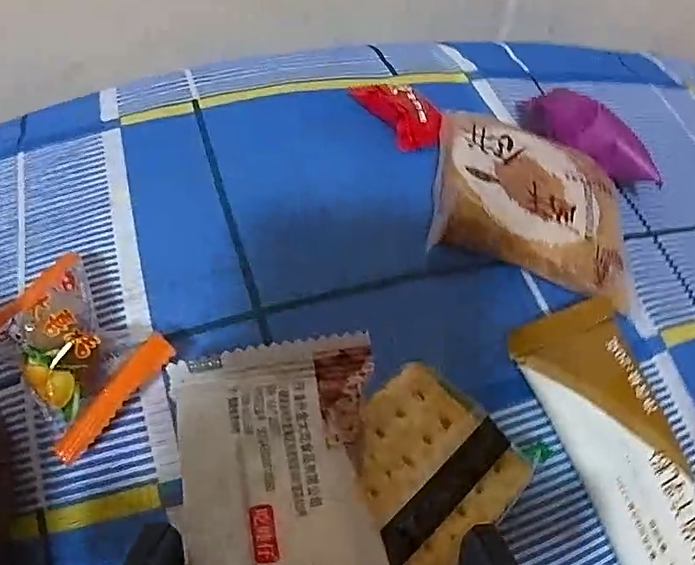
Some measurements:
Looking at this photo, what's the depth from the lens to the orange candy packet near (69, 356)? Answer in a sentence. The orange candy packet near (69, 356) has a depth from the camera of 0.131 m.
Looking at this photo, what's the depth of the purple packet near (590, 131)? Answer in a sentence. The purple packet near (590, 131) has a depth from the camera of 0.206 m.
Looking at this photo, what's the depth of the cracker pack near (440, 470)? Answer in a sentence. The cracker pack near (440, 470) has a depth from the camera of 0.128 m.
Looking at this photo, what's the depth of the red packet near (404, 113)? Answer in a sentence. The red packet near (404, 113) has a depth from the camera of 0.219 m.
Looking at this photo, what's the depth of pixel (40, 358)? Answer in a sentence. Pixel (40, 358) has a depth from the camera of 0.130 m.
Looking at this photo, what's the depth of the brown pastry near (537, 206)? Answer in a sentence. The brown pastry near (537, 206) has a depth from the camera of 0.181 m.
